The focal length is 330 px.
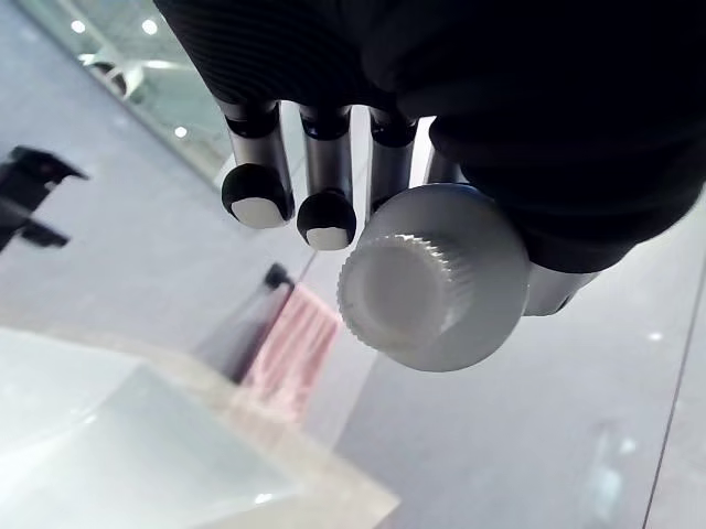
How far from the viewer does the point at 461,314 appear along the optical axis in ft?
0.223

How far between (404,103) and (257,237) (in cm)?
63.7

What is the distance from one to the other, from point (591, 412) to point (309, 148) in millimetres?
1155

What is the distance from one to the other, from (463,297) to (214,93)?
9.3cm

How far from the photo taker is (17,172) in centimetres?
29.2

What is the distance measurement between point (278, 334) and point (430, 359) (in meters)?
0.699

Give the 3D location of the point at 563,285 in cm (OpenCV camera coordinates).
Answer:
(6.0, 0.4, 10.1)

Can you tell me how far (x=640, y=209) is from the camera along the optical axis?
0.216ft

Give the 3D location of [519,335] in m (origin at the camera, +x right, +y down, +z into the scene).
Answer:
(0.483, 0.193, 1.045)

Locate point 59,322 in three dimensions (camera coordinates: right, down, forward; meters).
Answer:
(-0.400, 0.064, 0.434)

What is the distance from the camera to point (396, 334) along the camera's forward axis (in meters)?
0.067

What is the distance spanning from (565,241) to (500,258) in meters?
0.016

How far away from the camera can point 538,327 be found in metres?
1.029

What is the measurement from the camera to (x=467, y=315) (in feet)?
0.248

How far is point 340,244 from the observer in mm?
133

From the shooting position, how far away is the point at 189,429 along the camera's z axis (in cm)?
38.9

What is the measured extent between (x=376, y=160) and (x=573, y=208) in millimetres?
80

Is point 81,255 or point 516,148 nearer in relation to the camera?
point 516,148

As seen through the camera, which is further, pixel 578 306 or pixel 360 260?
pixel 578 306

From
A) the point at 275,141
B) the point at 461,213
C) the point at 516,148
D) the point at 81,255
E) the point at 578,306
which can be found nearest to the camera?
the point at 516,148

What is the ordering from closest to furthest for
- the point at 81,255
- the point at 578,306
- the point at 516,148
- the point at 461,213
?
1. the point at 516,148
2. the point at 461,213
3. the point at 81,255
4. the point at 578,306

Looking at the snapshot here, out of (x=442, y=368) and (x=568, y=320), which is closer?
(x=442, y=368)

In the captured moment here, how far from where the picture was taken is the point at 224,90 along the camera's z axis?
9.1 cm
